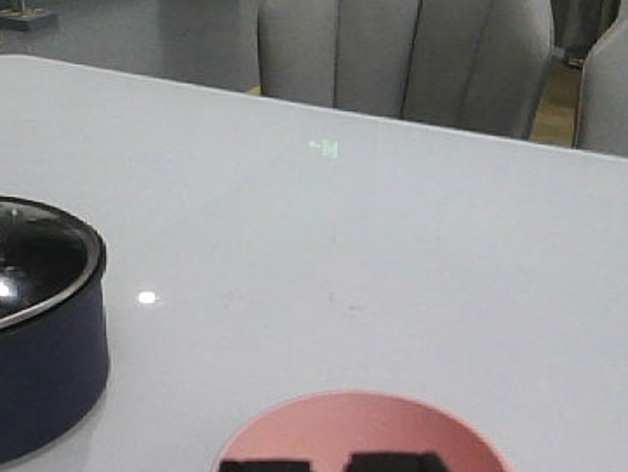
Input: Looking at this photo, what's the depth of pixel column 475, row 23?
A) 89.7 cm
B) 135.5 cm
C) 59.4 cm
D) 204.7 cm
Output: B) 135.5 cm
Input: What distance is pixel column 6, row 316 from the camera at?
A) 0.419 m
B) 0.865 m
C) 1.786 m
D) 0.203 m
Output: A) 0.419 m
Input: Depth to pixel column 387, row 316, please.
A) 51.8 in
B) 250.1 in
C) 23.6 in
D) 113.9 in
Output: C) 23.6 in
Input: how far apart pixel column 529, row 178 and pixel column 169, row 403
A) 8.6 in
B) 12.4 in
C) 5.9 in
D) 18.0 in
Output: D) 18.0 in
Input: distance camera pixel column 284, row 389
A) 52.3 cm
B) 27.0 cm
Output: A) 52.3 cm
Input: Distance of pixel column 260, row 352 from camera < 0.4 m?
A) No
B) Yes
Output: A) No
